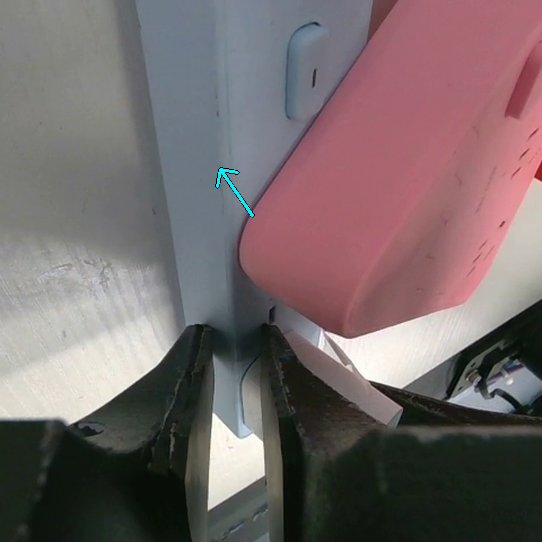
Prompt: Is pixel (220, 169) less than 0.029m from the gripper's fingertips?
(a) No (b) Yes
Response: a

